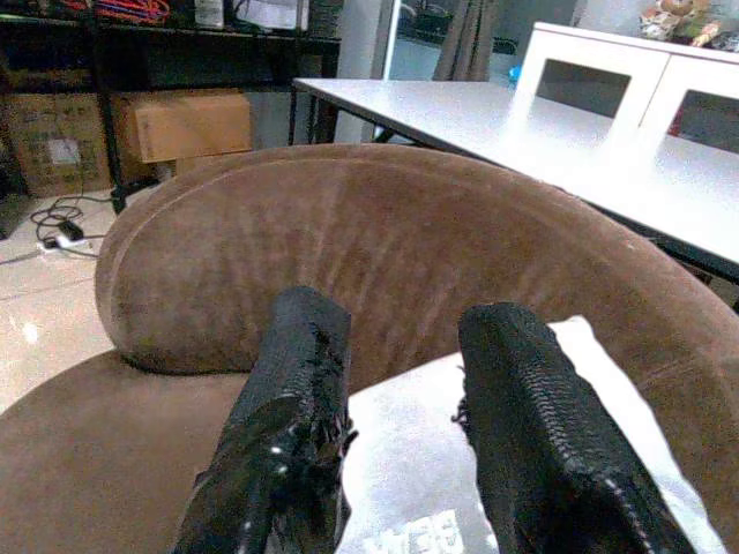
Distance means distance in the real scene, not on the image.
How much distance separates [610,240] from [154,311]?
0.573 m

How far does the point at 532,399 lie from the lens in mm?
66

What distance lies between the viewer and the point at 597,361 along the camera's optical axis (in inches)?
13.68

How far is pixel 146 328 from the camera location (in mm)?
646

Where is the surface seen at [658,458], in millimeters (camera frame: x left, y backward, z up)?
(-161, -265, -104)

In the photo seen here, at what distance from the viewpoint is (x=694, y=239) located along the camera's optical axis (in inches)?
21.02

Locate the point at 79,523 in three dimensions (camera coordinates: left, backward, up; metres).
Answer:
(0.296, -0.475, -0.251)

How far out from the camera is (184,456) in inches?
22.13

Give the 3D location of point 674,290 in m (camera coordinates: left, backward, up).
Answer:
(-0.284, -0.441, -0.014)

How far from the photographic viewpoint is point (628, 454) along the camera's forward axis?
0.202 feet

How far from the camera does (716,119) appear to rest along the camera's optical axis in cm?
100.6

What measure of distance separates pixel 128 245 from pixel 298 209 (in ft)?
0.752

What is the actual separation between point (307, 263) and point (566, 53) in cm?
96.9

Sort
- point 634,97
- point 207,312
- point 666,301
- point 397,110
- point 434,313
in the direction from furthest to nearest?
point 634,97
point 397,110
point 207,312
point 434,313
point 666,301

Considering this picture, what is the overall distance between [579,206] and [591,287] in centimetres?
12.2

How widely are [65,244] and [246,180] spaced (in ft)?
3.932

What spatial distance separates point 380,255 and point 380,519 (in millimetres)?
361

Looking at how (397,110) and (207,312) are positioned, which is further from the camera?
(397,110)

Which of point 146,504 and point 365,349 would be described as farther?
point 365,349

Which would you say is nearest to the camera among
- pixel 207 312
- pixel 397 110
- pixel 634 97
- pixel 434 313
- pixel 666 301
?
pixel 666 301

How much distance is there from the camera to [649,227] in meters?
0.546

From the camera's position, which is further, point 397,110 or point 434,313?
point 397,110

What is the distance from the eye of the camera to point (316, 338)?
0.077 metres
